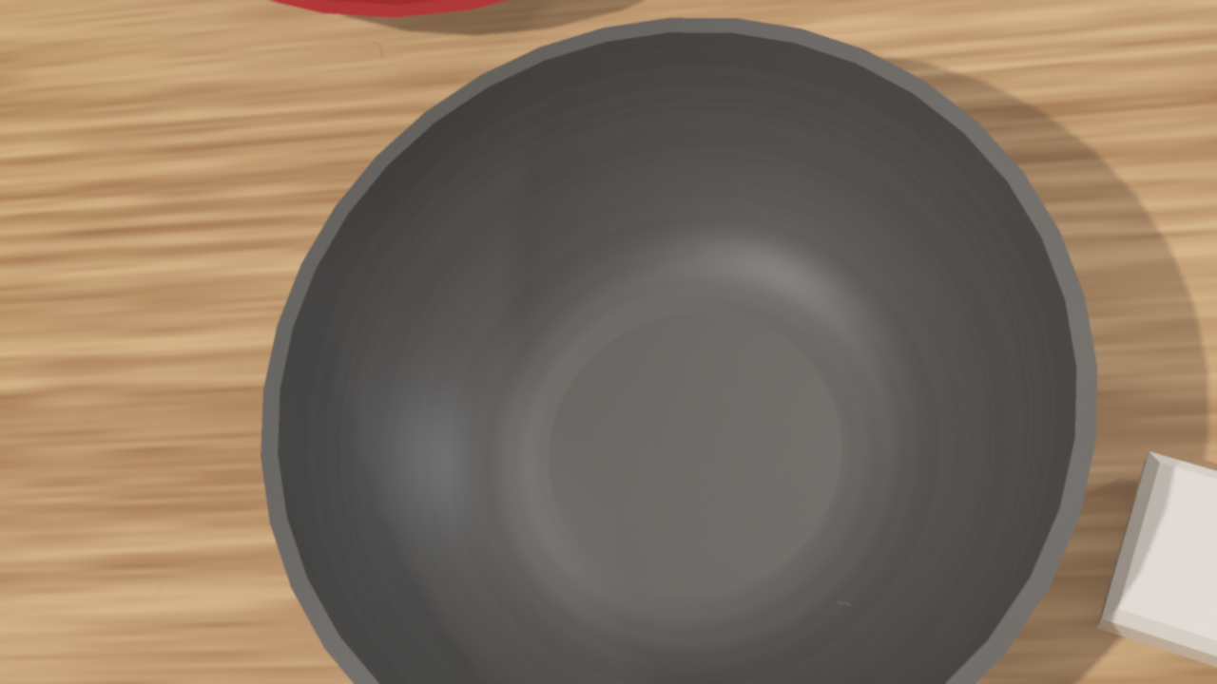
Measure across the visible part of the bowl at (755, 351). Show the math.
Actual size: about 13.4 cm
Opposite edges: (272, 351), (1093, 351)
Size in pixels = 1093 - 272 = 821 px
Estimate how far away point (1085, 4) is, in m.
0.303
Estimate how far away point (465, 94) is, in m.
0.273
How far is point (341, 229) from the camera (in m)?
0.268
